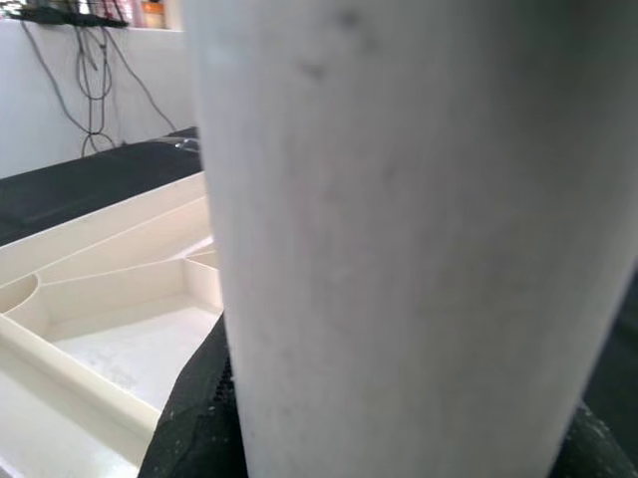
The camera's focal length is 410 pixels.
Say how far the leg located at (x=399, y=199) is from the spot at (x=300, y=408).
Options: 2.6 in | 9.4 in | 1.4 in | 5.0 in
1.4 in
distance from camera to the leg located at (x=399, y=199)?
Options: 0.9 in | 1.8 in | 0.6 in | 1.3 in
1.8 in
Next: the spot at (x=569, y=126) or the spot at (x=241, y=417), which is closer to the camera?
Options: the spot at (x=241, y=417) | the spot at (x=569, y=126)
the spot at (x=569, y=126)
How far does the spot at (x=418, y=107) sit from the spot at (x=569, y=126), in inches?
0.7 in.
is the spot at (x=87, y=434) nearer to camera compared to the spot at (x=300, y=408)
Options: No | Yes
No
I'm trying to tell which is farther from the camera, the spot at (x=504, y=52) or the spot at (x=584, y=441).
Options: the spot at (x=584, y=441) | the spot at (x=504, y=52)
the spot at (x=584, y=441)
Give an estimate of the distance between the spot at (x=584, y=441) and the spot at (x=241, y=417).
Options: 2.2 in | 5.1 in | 3.3 in
2.2 in
Give the 3D distance separating the spot at (x=87, y=434) and the spot at (x=504, y=52).
Options: 9.4 in | 6.5 in
9.4 in
